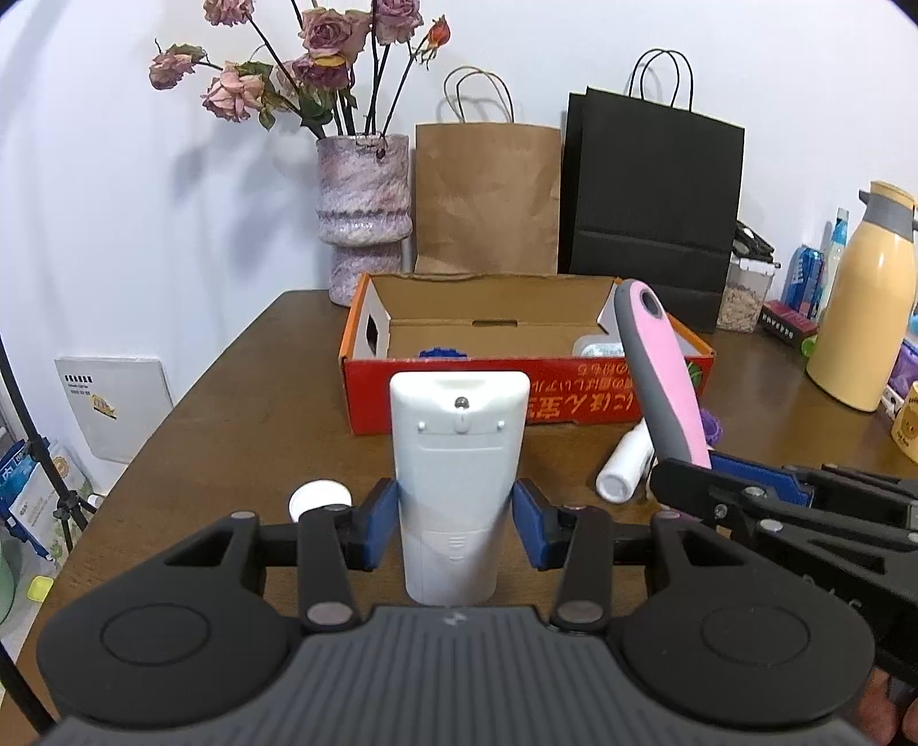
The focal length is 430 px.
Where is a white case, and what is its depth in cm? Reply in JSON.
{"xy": [457, 454], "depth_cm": 13.4}
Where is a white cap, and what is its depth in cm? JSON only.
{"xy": [320, 493], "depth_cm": 26.5}
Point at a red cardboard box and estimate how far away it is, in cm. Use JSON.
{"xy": [511, 322], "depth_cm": 56.0}
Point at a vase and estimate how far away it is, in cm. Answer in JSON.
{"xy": [365, 193], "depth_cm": 49.8}
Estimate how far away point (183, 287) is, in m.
0.69
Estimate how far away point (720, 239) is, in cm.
51.8
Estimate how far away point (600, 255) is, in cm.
54.5
